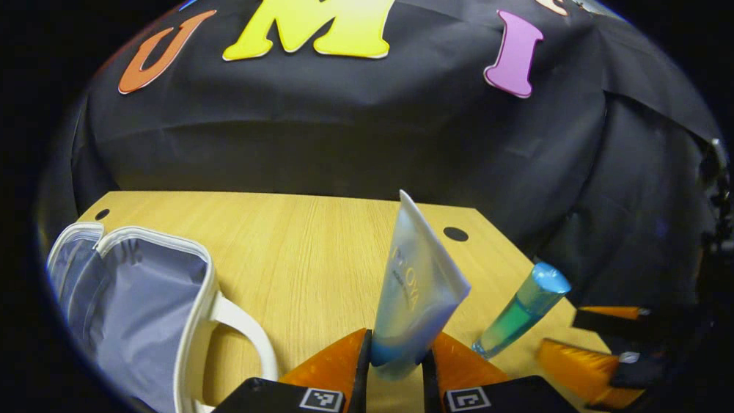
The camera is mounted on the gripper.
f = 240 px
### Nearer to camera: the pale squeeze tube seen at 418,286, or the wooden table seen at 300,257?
pale squeeze tube

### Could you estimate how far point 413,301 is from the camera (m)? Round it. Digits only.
0.08

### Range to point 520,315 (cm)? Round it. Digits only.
13

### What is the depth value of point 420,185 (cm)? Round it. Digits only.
49

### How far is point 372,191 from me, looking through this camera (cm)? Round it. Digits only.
48

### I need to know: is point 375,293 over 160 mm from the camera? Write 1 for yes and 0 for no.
1

